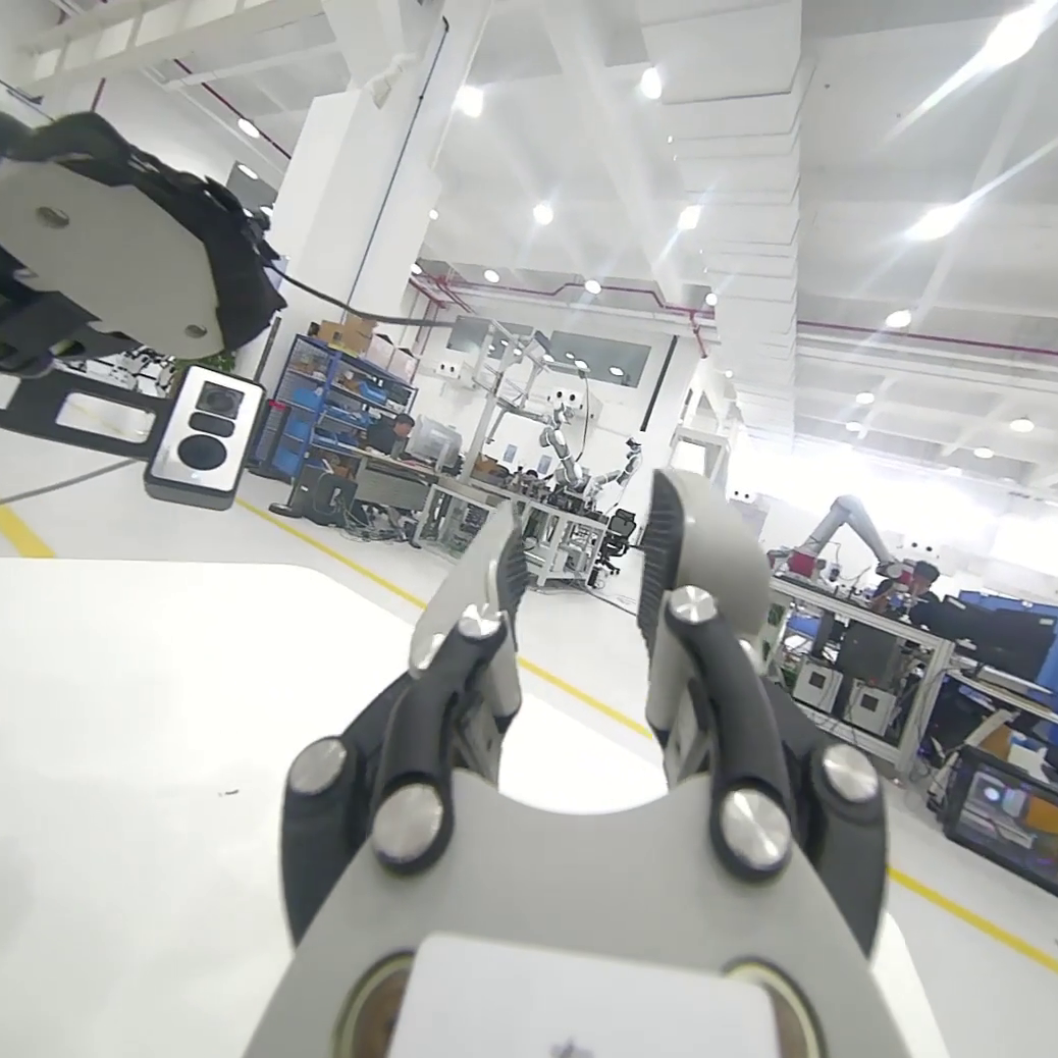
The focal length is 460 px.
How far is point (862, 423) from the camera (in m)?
6.561
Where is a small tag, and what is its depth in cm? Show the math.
Location: (485, 1007)
Edge pixels: (403, 1005), (771, 1005)
Size in pixels = 771 − 403 = 368 px
Actual size ≈ 3.5 cm
Distance = focal length × actual size ÷ size in pixels = 460 × 3.5 ÷ 368 = 4.4 cm
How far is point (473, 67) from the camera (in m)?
4.720
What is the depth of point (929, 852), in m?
2.099
